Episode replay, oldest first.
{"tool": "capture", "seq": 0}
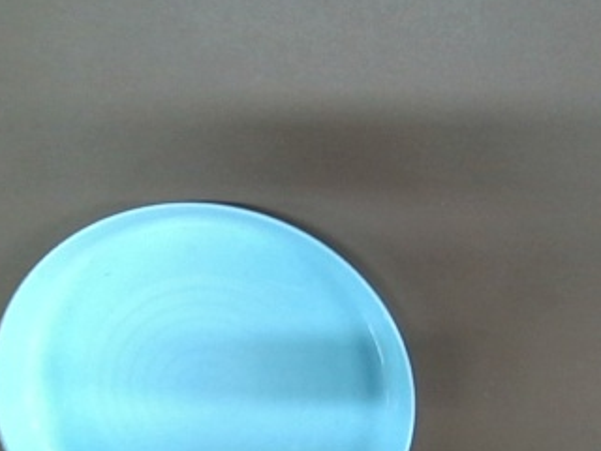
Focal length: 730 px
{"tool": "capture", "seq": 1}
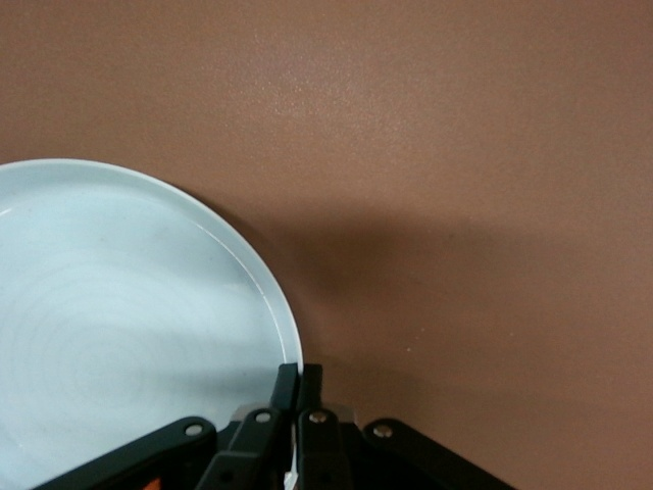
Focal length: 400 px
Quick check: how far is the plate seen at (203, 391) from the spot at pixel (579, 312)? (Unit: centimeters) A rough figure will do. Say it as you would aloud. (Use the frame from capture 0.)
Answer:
seventeen centimetres
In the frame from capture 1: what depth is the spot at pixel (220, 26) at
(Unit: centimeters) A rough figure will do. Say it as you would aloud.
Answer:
fifteen centimetres
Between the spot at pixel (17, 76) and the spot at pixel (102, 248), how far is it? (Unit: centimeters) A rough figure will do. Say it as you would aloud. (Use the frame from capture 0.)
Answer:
eight centimetres
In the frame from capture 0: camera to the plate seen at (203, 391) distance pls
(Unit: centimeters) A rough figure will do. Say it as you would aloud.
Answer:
thirty-three centimetres
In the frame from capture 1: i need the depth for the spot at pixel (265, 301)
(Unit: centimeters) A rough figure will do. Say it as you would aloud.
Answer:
sixteen centimetres
